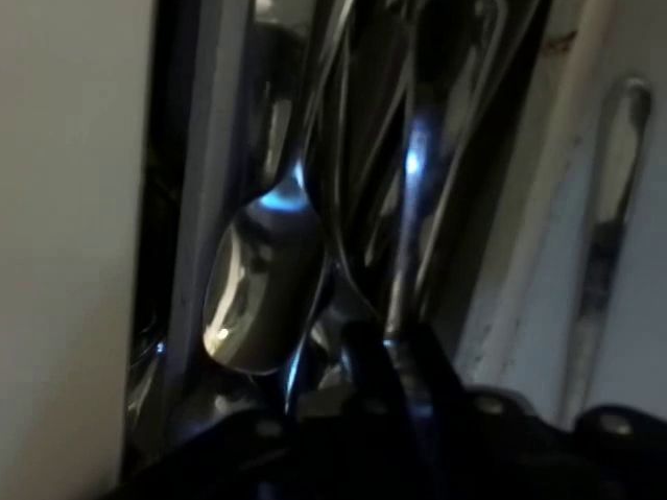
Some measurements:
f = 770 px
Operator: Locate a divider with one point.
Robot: 547,127
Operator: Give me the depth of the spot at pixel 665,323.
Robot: ~19.0cm
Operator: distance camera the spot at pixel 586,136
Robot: ~18.4cm
